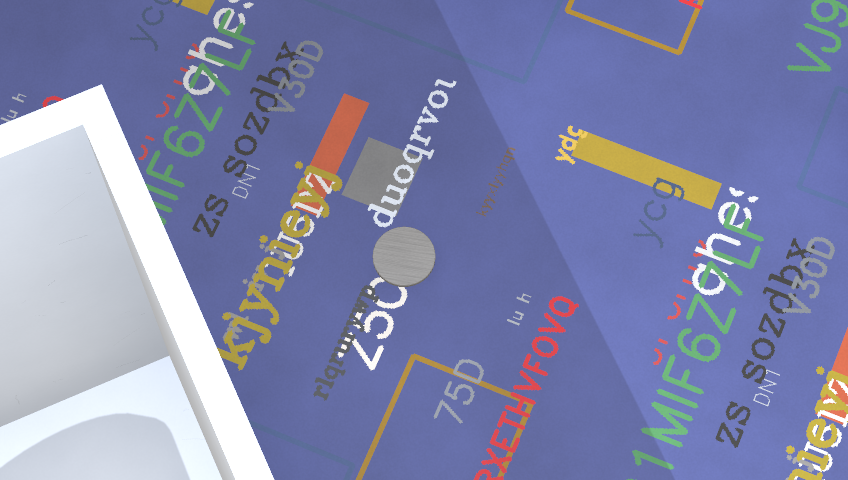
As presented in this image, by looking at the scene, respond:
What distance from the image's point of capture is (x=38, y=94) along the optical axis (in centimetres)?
86.5

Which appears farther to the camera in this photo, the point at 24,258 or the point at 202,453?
the point at 202,453

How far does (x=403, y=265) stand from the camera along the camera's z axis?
838 mm

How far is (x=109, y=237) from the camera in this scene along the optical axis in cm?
70.1

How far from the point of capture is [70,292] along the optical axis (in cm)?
72.8

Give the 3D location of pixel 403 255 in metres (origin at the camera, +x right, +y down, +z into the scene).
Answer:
(-0.008, 0.006, 0.839)

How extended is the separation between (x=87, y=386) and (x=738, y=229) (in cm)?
25.3

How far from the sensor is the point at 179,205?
0.85 meters

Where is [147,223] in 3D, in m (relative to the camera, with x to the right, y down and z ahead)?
(-0.076, -0.005, 0.611)

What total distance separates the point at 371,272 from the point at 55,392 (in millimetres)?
127

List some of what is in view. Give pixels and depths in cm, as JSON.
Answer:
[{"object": "coin", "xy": [404, 256], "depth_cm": 83.9}]

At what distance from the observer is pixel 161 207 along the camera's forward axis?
33.41 inches

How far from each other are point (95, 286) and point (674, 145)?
24.6 cm

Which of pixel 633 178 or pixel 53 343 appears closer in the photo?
pixel 53 343

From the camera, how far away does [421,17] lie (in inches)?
34.51

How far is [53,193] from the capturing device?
654 mm

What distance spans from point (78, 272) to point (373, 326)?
15.0 cm

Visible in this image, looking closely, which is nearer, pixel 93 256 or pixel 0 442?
pixel 93 256
